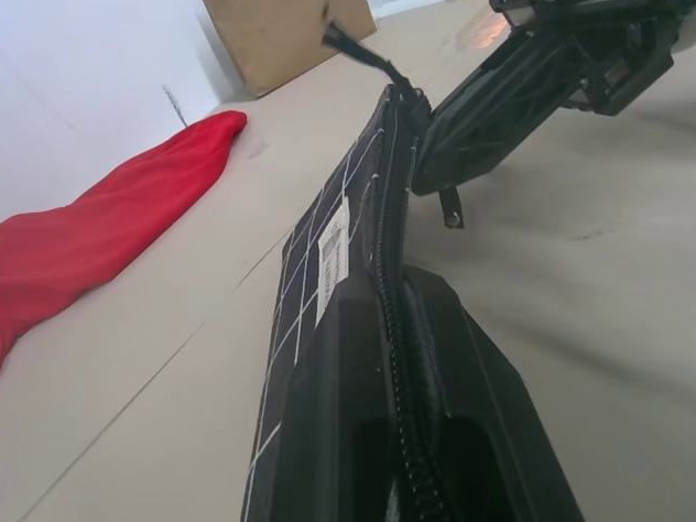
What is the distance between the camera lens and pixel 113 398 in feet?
0.815

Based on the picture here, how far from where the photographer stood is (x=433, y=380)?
0.061m

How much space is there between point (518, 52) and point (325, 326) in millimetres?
123

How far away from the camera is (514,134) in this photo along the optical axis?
5.90 inches

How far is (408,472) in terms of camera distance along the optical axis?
60mm

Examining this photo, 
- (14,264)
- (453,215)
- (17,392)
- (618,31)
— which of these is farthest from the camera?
(14,264)

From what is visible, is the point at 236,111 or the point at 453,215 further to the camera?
the point at 236,111

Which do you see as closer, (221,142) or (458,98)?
(458,98)

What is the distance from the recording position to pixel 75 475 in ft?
0.703

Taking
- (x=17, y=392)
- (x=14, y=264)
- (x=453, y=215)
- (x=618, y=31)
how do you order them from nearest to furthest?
(x=618, y=31) → (x=453, y=215) → (x=17, y=392) → (x=14, y=264)

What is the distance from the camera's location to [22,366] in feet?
1.063

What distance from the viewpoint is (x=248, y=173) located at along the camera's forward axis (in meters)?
0.445

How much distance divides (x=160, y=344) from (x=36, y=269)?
173 millimetres

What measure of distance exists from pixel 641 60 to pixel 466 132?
0.206ft

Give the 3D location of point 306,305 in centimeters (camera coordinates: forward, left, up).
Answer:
(13.5, 1.3, -1.4)

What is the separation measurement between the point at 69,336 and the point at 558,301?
1.107 feet

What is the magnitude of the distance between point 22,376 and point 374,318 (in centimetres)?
34.8

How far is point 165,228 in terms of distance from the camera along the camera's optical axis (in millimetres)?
413

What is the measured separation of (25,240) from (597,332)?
0.427 metres

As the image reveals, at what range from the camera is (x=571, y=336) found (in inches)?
6.30

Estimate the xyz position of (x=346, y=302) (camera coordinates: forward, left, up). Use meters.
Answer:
(0.075, 0.000, -0.007)

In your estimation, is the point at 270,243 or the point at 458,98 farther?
the point at 270,243

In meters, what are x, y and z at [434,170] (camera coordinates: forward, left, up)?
(0.151, -0.030, 0.031)
